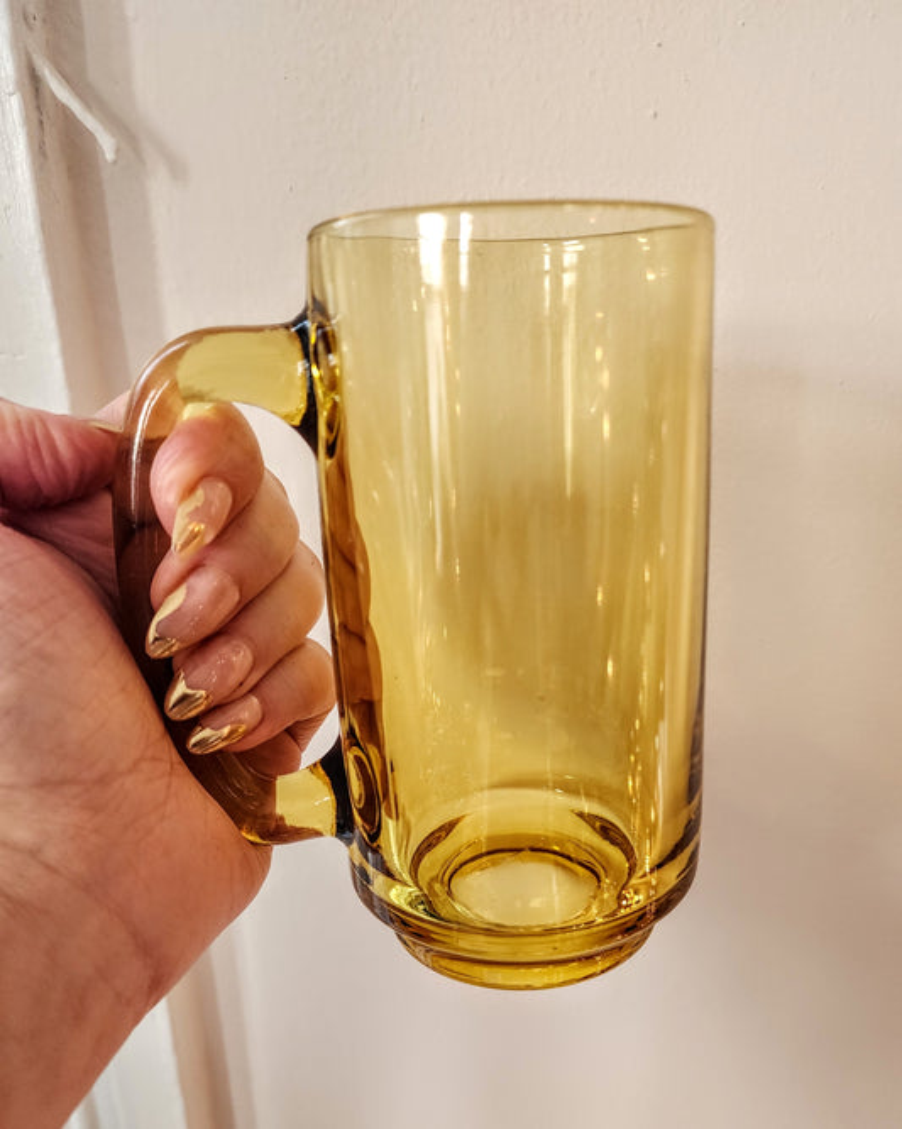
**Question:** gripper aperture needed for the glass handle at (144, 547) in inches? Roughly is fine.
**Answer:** 2 inches.

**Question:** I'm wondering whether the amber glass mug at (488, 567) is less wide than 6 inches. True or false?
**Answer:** True.

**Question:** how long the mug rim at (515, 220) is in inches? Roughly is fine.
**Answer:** 3 inches.

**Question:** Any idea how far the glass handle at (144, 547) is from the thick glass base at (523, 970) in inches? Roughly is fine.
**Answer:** 4 inches.

